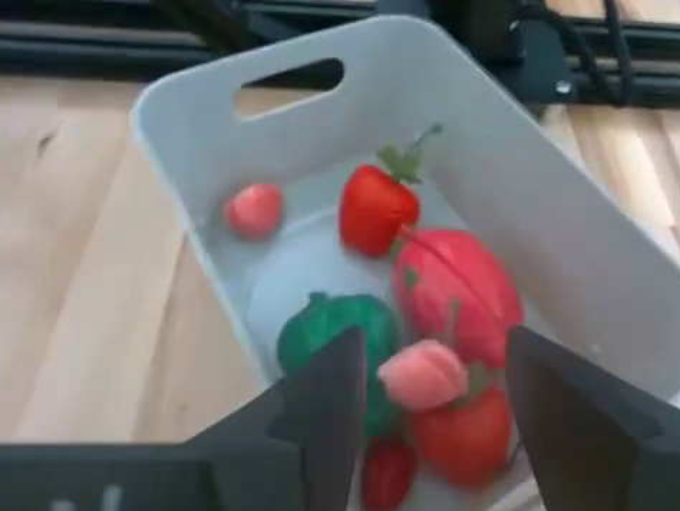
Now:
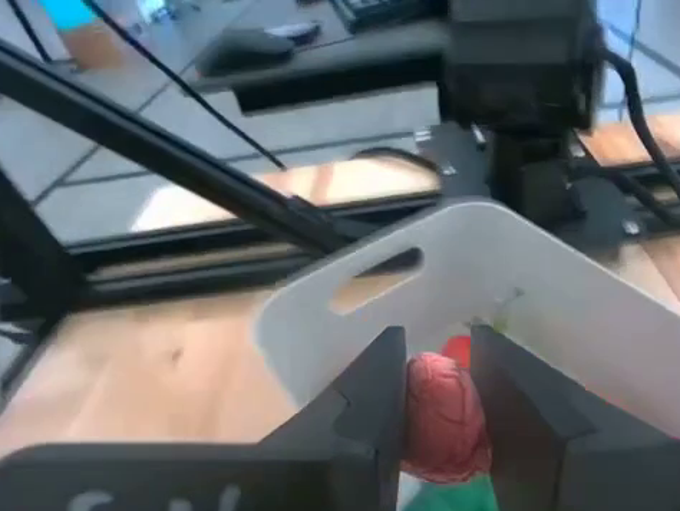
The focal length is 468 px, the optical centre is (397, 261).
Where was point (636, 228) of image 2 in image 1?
[567, 87]
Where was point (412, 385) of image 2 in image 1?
moved
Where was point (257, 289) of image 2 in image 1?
[147, 80]
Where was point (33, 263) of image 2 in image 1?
out of view
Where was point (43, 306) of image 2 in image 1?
out of view
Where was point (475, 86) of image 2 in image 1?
moved
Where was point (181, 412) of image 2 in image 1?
[52, 204]
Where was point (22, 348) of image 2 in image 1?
out of view
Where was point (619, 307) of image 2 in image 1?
[530, 158]
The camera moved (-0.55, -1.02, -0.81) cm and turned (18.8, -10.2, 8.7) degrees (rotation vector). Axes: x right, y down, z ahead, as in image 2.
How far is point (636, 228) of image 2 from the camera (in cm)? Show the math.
Same point in image 1: (567, 87)
Lens distortion: small
Without the rotation = (567, 87) rotated by (-18.8, 10.2, -8.7) degrees = (634, 211)
Shift in y = 211 - 228 = -17 px
Pixels from centre = 211 - 261 = -50 px
Depth = (focal length * move down - pixels from centre * move ahead) / shift = (468 * (-1.02) - (-50) * (-0.81)) / (-17) = (-477.36 - 40.5) / (-17) = -517.86 / (-17) = 30.5 cm
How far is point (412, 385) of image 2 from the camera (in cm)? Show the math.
Same point in image 1: it moved, so can't triangulate
Estimated depth ≈ 9.4 cm
